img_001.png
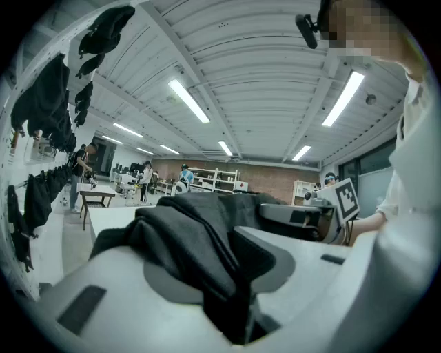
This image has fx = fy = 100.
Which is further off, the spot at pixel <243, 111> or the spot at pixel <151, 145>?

spot at pixel <151, 145>

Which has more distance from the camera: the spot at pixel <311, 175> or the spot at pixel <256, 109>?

spot at pixel <311, 175>

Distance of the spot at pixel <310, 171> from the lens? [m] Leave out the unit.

4.12

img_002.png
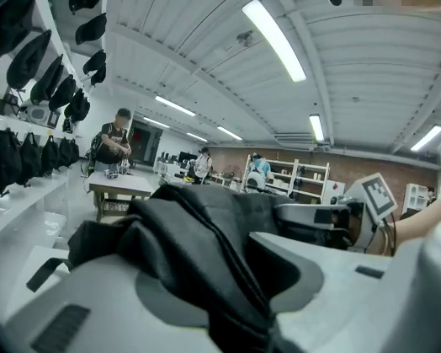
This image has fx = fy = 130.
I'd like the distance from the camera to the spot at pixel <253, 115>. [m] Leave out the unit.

3.26

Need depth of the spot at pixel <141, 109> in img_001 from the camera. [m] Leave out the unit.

2.09

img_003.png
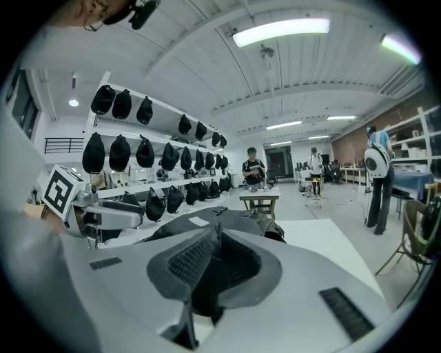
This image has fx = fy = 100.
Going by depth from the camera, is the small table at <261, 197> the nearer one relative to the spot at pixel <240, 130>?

Yep

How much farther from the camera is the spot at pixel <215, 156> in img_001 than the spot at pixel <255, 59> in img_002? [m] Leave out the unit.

3.62

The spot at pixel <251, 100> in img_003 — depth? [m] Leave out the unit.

2.15

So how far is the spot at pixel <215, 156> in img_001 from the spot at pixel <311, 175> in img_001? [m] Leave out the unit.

4.90

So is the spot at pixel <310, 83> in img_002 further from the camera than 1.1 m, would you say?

Yep

